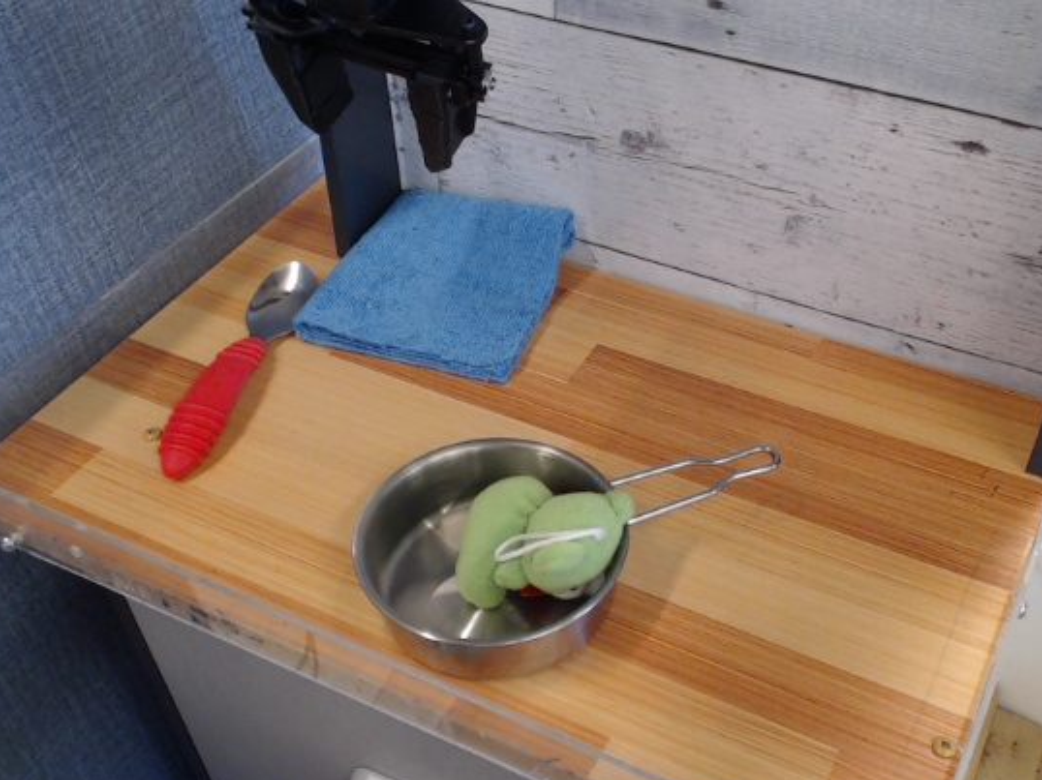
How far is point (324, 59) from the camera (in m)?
0.462
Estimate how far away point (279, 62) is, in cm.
44.5
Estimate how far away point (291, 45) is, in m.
0.439
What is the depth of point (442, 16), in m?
0.411
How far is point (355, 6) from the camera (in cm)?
40.5
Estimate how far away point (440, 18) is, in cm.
41.1
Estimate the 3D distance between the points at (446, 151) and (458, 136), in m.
0.017
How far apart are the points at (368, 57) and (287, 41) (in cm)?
3.1
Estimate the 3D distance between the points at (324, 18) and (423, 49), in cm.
3.6
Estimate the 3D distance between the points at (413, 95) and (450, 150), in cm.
2.9
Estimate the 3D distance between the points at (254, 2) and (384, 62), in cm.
5.6
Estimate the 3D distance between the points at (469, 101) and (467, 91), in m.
0.028
